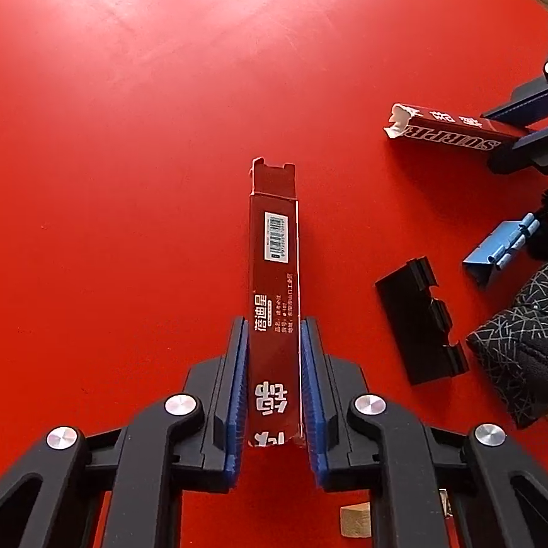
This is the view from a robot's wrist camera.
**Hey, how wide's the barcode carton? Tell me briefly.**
1.6 centimetres wide.

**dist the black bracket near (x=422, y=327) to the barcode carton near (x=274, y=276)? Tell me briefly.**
About 5.0 centimetres.

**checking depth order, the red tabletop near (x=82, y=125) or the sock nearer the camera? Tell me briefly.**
The sock, by the look of it.

